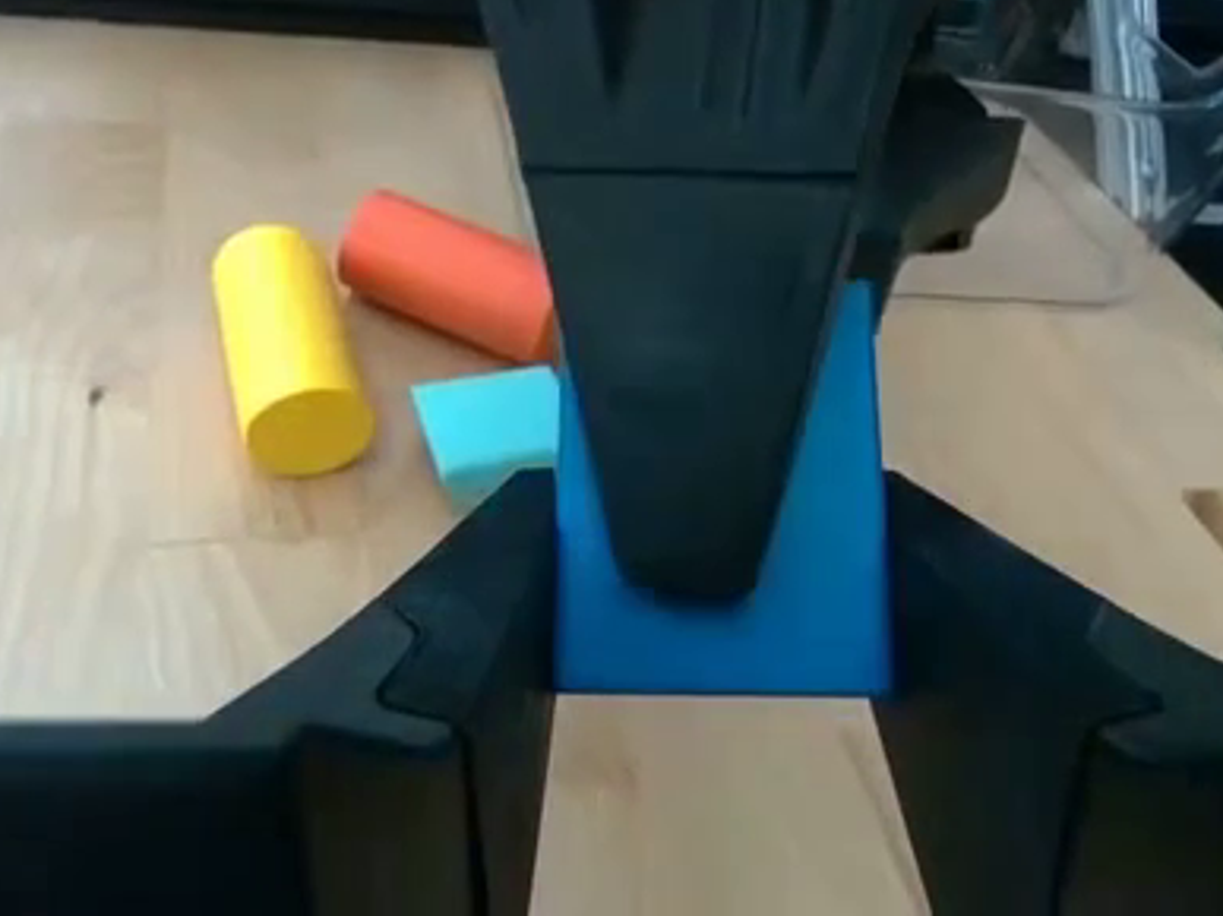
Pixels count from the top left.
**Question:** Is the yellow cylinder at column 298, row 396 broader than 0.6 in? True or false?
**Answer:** true

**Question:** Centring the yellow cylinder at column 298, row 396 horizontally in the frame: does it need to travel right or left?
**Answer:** right

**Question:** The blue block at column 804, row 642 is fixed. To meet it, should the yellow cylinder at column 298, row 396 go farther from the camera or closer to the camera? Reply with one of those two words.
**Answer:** closer

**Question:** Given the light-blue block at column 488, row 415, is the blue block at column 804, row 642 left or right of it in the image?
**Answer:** right

